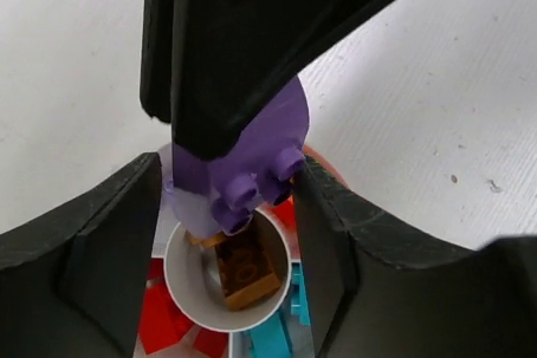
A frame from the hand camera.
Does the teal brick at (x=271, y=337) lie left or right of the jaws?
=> Right, that's it.
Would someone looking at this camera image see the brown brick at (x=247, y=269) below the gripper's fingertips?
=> Yes.
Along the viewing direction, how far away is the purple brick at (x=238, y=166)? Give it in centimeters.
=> About 12.3 cm.
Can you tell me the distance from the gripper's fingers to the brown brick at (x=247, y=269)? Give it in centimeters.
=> The brown brick at (x=247, y=269) is 12.9 cm away.
